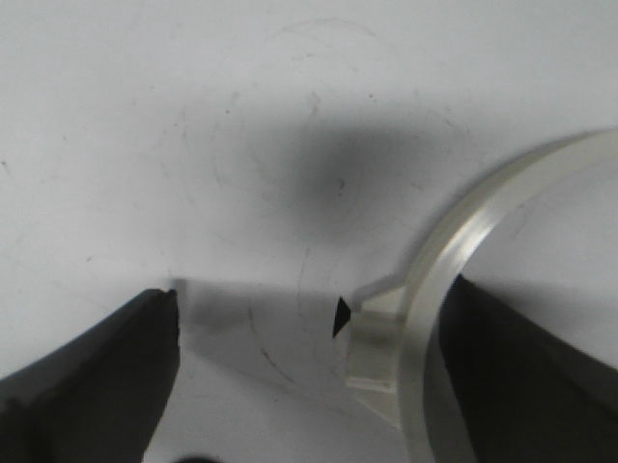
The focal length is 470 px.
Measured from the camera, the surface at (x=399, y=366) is 0.110 m away.
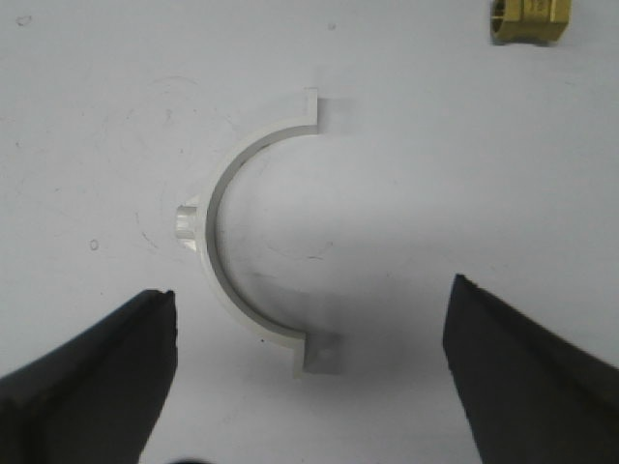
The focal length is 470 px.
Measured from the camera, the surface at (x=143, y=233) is 0.266 m away.
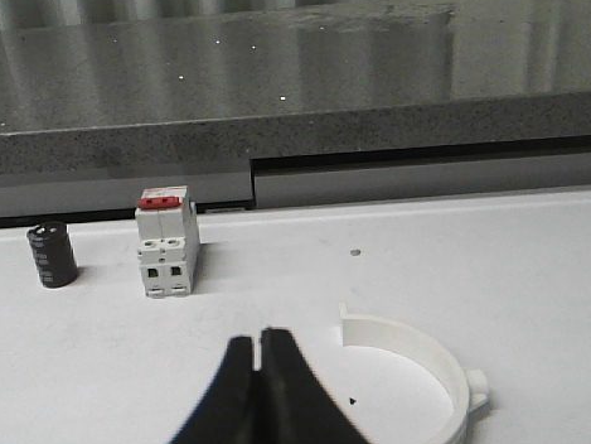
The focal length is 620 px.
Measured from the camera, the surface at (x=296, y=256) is 0.512 m away.
